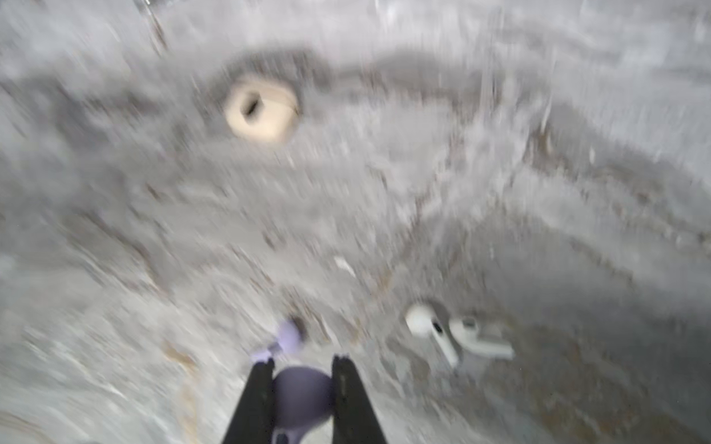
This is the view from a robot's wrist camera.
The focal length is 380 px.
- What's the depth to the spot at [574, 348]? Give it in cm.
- I'd say 22cm.
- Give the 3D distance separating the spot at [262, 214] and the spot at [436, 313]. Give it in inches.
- I'd say 5in.
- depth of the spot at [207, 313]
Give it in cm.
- I'd say 25cm.
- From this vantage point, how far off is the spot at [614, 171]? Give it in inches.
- Estimated at 10in.
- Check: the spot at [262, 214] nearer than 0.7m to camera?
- Yep
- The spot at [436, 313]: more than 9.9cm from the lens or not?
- Yep
